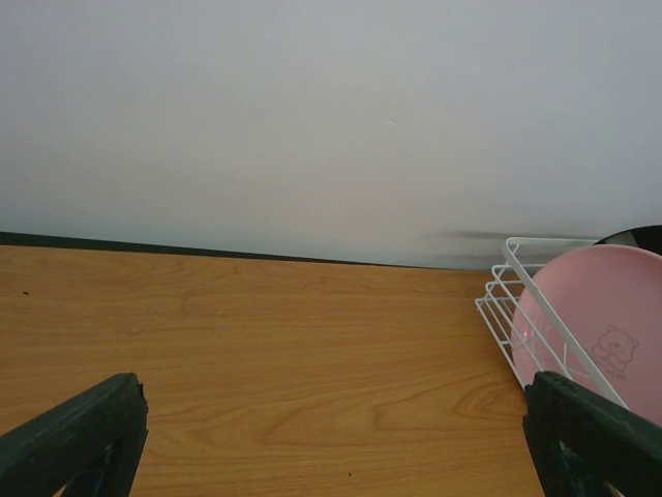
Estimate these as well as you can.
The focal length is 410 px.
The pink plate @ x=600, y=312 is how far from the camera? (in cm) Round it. roughly 39 cm
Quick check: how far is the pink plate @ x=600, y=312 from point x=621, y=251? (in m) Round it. roughly 0.06 m
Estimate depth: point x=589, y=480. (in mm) roughly 78 mm
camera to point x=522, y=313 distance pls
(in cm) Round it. roughly 43 cm
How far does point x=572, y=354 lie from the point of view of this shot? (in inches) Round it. roughly 15 in
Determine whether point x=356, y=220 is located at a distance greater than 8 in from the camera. yes
